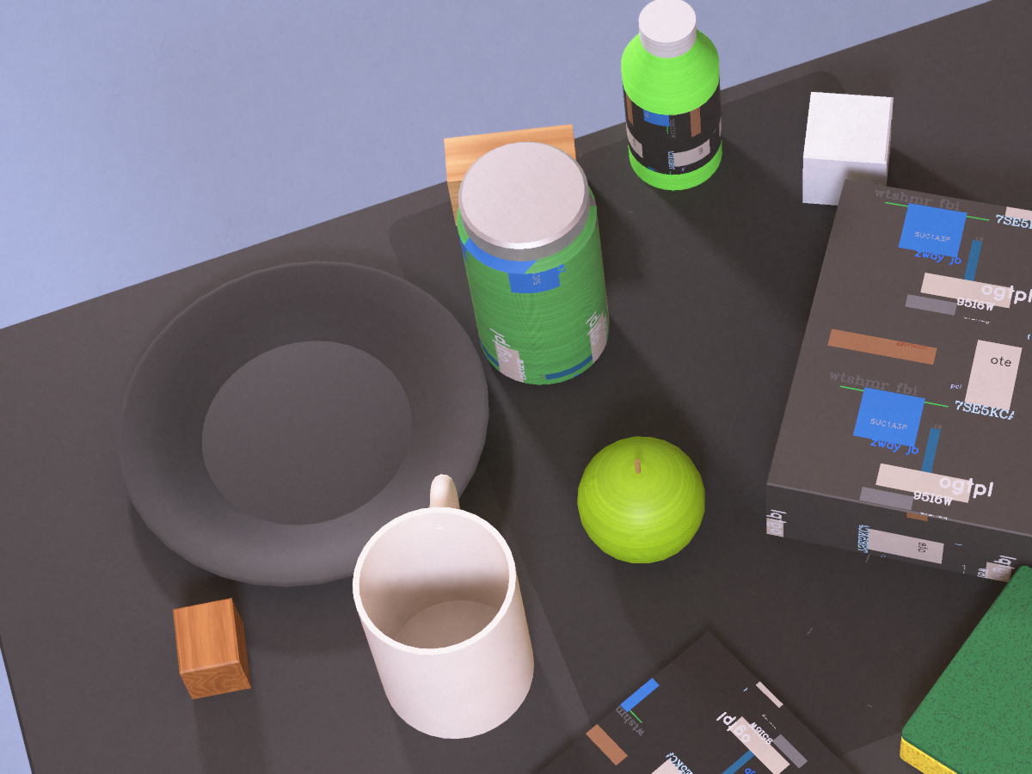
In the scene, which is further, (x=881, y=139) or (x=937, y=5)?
(x=937, y=5)

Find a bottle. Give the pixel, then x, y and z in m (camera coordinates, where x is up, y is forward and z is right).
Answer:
(672, 98), at (0.153, 1.316, 0.083)

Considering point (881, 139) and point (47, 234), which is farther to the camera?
point (47, 234)

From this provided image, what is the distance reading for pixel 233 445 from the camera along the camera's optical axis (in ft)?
4.34

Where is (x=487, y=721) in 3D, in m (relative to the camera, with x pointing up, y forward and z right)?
(-0.165, 1.221, -0.014)

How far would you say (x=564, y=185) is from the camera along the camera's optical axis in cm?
123.2

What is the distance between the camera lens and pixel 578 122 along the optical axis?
8.145ft

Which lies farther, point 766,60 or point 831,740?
point 766,60

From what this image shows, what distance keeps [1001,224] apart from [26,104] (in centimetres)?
149.4

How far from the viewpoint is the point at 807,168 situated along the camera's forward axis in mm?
1345

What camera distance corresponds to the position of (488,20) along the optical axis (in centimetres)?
256.1

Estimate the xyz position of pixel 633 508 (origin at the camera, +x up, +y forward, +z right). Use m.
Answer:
(-0.060, 1.224, 0.058)

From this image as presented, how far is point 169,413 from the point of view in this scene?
4.361 ft

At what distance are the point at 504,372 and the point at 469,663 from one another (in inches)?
8.47

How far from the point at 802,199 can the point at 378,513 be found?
0.975ft

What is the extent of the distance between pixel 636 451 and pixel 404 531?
0.13 meters

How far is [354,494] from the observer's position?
4.269 ft

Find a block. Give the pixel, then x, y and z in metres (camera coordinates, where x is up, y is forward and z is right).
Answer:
(844, 144), at (0.131, 1.337, 0.177)

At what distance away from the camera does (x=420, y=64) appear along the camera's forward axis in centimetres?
253.9
